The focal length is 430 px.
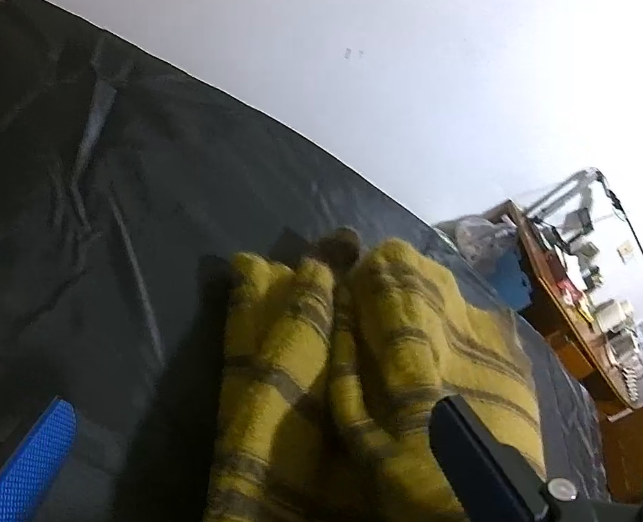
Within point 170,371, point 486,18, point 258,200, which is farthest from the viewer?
point 486,18

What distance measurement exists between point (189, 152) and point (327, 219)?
0.457ft

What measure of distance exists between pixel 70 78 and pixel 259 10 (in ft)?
4.256

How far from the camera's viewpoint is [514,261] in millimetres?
1727

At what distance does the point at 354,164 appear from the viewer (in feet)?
5.803

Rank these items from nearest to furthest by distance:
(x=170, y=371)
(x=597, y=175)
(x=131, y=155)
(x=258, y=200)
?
(x=170, y=371) → (x=131, y=155) → (x=258, y=200) → (x=597, y=175)

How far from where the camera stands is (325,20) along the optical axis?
1.352 metres

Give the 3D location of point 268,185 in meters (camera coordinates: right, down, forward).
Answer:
(-0.044, -0.064, 0.357)

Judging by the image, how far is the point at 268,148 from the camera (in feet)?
1.283

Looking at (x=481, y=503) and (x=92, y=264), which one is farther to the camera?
(x=92, y=264)

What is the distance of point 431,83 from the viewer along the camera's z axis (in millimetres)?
1491

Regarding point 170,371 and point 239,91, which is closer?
point 170,371

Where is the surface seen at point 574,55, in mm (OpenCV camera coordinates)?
(1028, -794, 1315)

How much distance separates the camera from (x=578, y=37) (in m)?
1.262

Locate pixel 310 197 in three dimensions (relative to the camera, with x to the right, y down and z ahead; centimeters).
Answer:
(-0.9, -5.9, 39.1)

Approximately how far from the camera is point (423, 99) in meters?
1.538

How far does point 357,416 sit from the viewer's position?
182 mm

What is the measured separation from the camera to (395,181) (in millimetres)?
1812

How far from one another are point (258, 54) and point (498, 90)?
93.2cm

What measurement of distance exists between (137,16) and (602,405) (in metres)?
3.181

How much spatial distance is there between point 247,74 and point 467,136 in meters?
0.907

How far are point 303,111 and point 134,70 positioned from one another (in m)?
1.356

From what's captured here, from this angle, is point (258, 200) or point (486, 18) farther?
point (486, 18)
